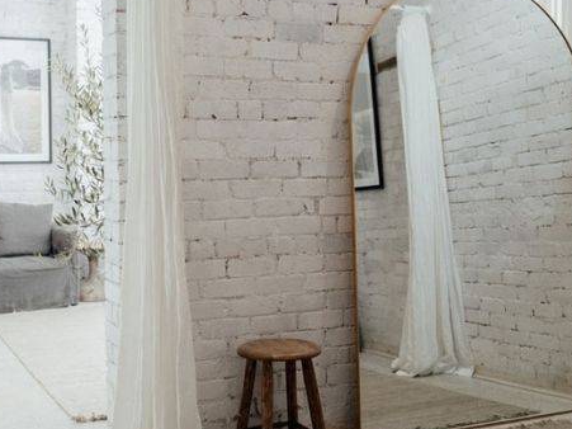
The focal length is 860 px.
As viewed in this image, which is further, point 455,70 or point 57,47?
point 57,47

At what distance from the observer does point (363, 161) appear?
3.86 m

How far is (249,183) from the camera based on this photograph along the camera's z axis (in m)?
3.71

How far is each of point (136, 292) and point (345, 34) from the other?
1.52 metres

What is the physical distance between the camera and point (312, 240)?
12.7ft

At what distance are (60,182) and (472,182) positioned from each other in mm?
5994

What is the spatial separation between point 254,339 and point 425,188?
104cm

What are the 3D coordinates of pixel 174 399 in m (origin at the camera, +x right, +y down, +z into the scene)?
(-0.41, 0.68, 3.20)

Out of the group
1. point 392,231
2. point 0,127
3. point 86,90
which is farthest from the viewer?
point 0,127

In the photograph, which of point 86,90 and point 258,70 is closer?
point 258,70

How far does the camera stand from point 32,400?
4578 mm

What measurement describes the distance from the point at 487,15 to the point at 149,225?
6.58 feet

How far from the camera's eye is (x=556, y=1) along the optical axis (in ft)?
14.4

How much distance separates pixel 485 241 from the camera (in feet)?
13.6

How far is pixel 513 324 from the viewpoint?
4211 mm

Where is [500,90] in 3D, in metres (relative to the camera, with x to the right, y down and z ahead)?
(1.03, -0.60, 4.19)

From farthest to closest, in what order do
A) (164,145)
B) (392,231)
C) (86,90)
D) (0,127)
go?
(0,127) > (86,90) > (392,231) > (164,145)

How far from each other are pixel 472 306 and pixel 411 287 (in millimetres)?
366

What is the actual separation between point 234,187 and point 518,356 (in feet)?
5.38

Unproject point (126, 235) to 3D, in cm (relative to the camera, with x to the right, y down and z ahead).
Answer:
(-61, 8, 324)

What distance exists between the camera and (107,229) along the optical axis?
3640mm

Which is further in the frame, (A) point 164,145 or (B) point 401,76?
(B) point 401,76

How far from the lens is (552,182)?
431cm
